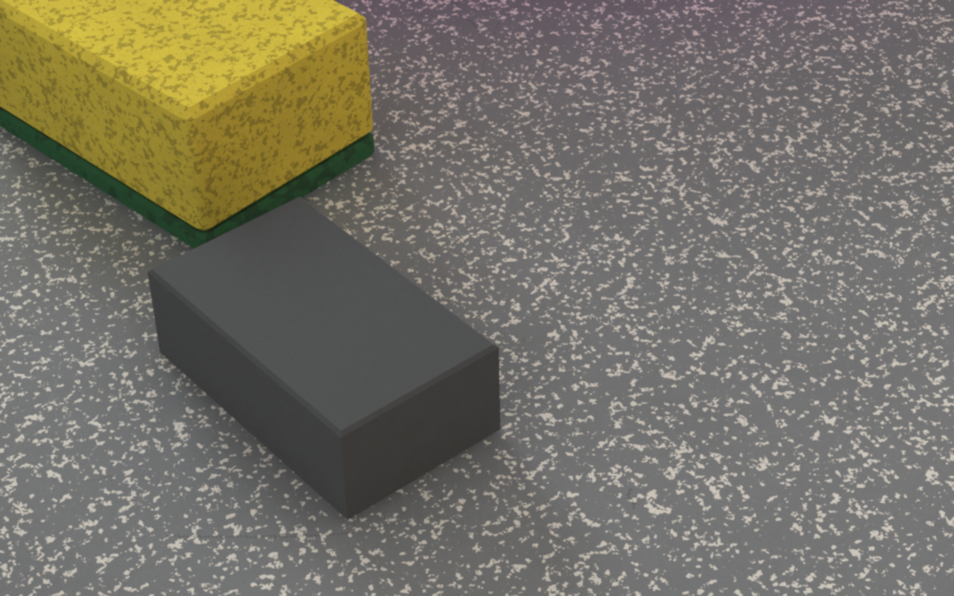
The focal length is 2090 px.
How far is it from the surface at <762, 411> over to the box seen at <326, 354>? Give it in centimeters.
9.3 centimetres
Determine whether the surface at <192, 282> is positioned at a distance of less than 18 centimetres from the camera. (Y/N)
N
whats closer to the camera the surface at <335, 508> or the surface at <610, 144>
the surface at <335, 508>
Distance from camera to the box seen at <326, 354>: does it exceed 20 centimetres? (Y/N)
Y
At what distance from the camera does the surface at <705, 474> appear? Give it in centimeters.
42.4 centimetres
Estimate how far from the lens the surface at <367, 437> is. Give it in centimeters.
40.6 centimetres
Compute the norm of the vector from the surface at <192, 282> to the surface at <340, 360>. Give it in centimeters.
4.1 centimetres
